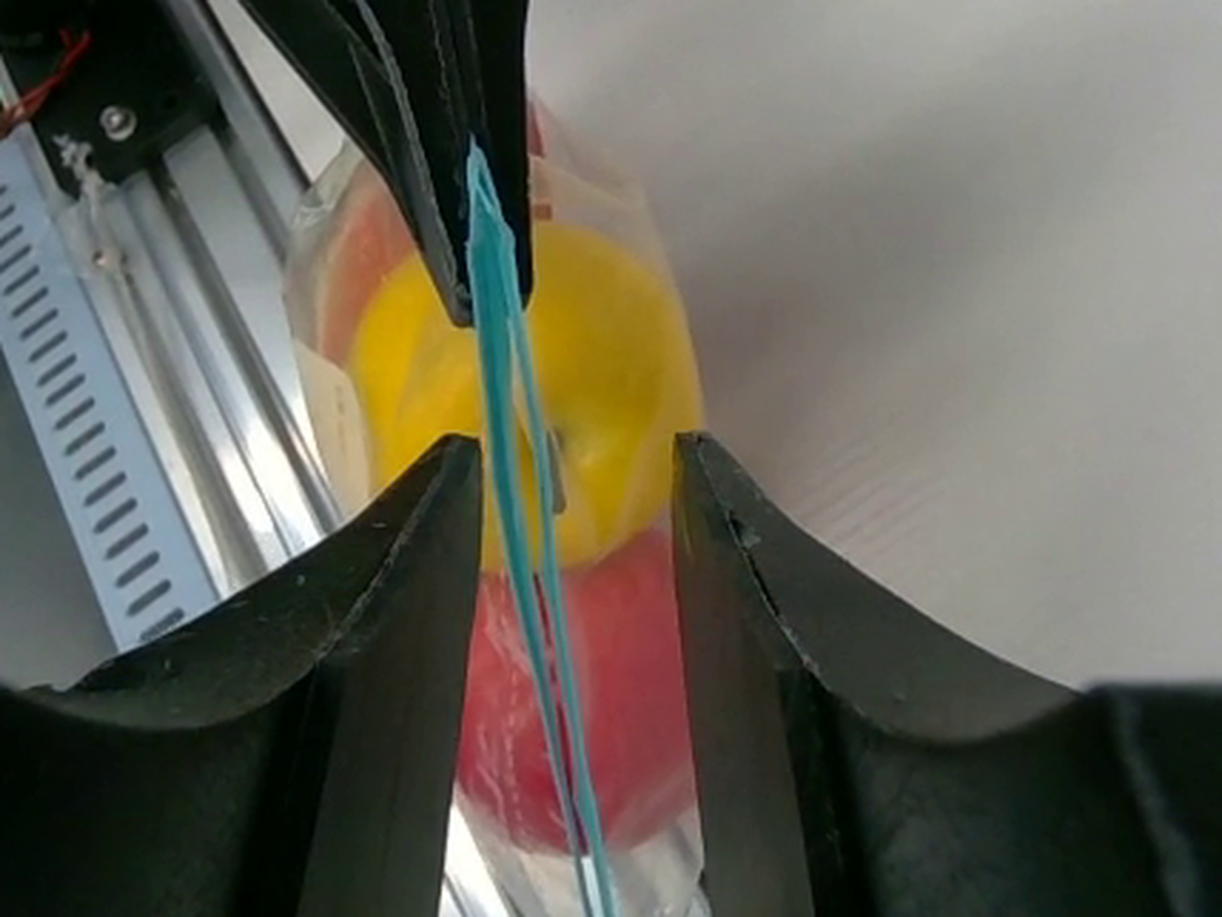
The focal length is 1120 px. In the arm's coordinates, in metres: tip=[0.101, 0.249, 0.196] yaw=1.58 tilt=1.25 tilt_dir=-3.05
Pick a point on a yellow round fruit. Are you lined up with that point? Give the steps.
Yellow round fruit: pixel (605, 320)
Where the gripper would land if lowered vertically: (747, 600)
Gap right in the image: about -0.012 m
Gap up in the image: about 0.043 m
Image right, in the arm's axes = (cos(yaw), sin(yaw)) = (cos(1.58), sin(1.58)) = (-0.009, 1.000)
Image up, in the arm's axes = (-sin(yaw), cos(yaw)) = (-1.000, -0.009)
Move = gap right * image right + gap up * image up = -0.012 * (-0.009, 1.000) + 0.043 * (-1.000, -0.009) = (-0.043, -0.012) m
Goal = tip + move = (0.101, 0.249) + (-0.043, -0.012) = (0.058, 0.237) m
Distance to move = sqrt((-0.043)^2 + (-0.012)^2) = 0.045 m
Lined up (within 0.02 m)? 0.045 >= 0.02, so no
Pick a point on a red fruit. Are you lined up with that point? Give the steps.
Red fruit: pixel (616, 599)
Where the gripper would land if lowered vertically: (747, 600)
Gap right in the image: about -0.017 m
Gap up in the image: about -0.008 m
Image right, in the arm's axes = (cos(yaw), sin(yaw)) = (cos(1.58), sin(1.58)) = (-0.009, 1.000)
Image up, in the arm's axes = (-sin(yaw), cos(yaw)) = (-1.000, -0.009)
Move = gap right * image right + gap up * image up = -0.017 * (-0.009, 1.000) + (-0.008) * (-1.000, -0.009) = (0.008, -0.017) m
Goal = tip + move = (0.101, 0.249) + (0.008, -0.017) = (0.109, 0.232) m
Distance to move = sqrt(0.008^2 + (-0.017)^2) = 0.019 m
Lined up (within 0.02 m)? 0.019 < 0.02, so yes
